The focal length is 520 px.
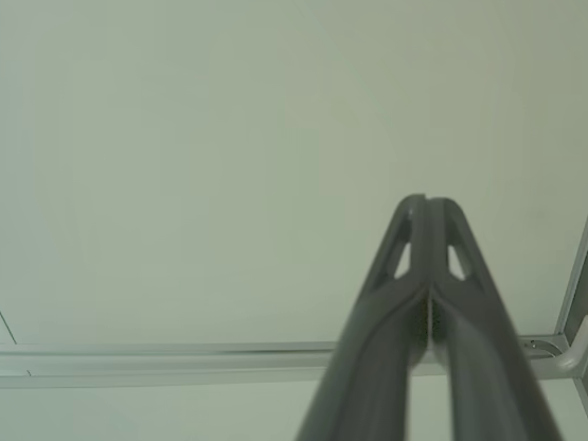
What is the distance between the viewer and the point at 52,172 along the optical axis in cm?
98.2

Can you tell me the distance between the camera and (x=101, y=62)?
85.1cm

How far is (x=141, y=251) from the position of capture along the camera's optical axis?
1071 millimetres

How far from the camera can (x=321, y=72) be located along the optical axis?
0.81 meters

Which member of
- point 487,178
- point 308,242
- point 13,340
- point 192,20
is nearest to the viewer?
point 192,20

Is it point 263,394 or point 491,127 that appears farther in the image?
point 263,394

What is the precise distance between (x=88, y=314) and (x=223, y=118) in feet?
1.80

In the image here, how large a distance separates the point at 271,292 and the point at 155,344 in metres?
0.30

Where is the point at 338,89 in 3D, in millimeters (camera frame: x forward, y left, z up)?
(826, -70, 210)

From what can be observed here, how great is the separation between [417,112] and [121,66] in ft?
1.53

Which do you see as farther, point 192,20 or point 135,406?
point 135,406

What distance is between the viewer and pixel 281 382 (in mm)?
1078

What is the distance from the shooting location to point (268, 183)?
0.95 meters

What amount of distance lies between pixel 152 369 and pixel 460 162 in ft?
2.47

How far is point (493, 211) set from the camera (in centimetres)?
92.7

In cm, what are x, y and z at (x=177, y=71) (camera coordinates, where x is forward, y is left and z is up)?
(84.5, 17.7, 23.3)

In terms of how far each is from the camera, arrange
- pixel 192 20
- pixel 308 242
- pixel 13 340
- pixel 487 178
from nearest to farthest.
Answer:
1. pixel 192 20
2. pixel 487 178
3. pixel 308 242
4. pixel 13 340

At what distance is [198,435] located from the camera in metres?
1.02

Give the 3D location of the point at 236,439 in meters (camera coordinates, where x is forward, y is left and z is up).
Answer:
(1.004, 0.093, -0.386)

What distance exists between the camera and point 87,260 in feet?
3.60

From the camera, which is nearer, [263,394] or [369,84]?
[369,84]

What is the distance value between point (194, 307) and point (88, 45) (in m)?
0.55

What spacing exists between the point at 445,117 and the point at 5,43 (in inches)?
26.82
